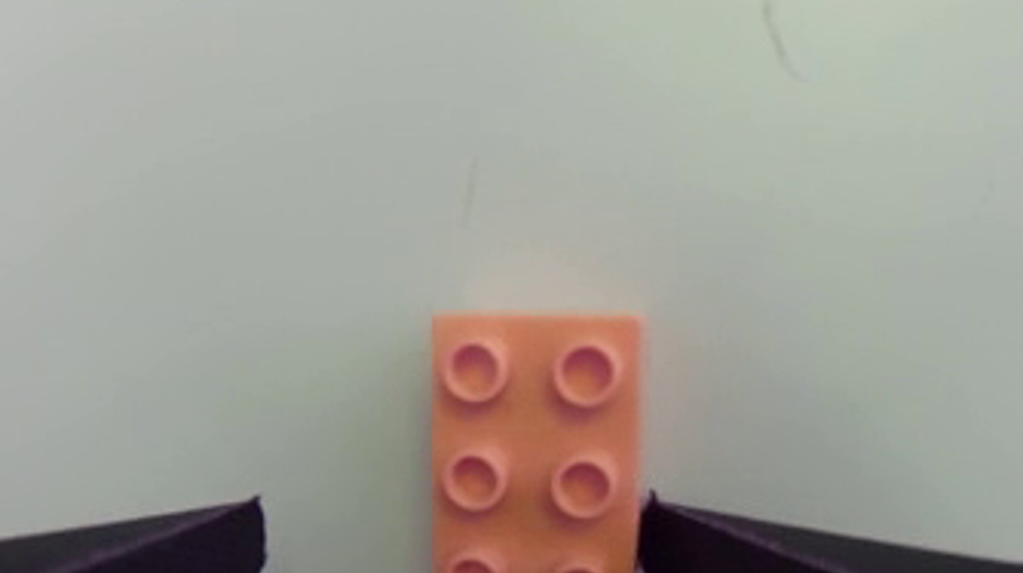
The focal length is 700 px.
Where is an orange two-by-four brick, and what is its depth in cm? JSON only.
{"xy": [537, 504], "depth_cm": 10.0}
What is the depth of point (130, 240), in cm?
14.2
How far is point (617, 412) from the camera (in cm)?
9.7
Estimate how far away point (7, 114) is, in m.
0.156
